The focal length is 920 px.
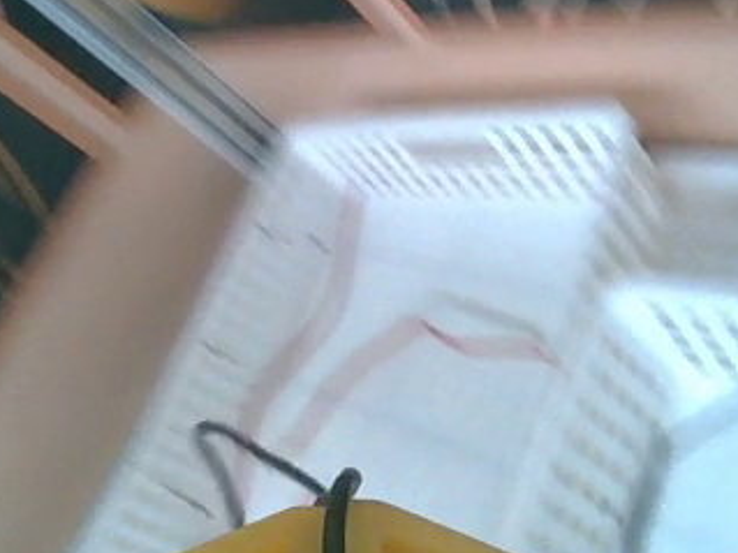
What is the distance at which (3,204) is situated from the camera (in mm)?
665

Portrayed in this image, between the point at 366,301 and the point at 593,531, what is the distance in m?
0.234

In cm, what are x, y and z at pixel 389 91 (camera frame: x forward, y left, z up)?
(62.4, -1.4, 12.8)

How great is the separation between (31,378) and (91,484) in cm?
9.6

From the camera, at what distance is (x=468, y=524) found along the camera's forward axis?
483 millimetres

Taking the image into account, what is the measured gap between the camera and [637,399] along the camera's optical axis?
429 millimetres

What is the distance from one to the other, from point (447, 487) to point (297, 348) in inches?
6.47

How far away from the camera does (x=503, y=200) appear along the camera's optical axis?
0.560m

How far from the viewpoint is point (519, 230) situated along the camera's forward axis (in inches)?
21.86

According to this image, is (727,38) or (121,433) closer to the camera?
(727,38)

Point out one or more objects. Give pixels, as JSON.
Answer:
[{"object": "black cable", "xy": [260, 463]}]

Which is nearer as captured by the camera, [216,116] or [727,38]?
[727,38]

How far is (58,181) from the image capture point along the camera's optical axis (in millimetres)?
692

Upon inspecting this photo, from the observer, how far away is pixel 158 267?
2.507ft

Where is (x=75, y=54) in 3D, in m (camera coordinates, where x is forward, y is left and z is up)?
(0.682, 0.227, 0.171)

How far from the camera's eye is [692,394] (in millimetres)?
439

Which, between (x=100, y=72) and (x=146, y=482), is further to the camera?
(x=100, y=72)
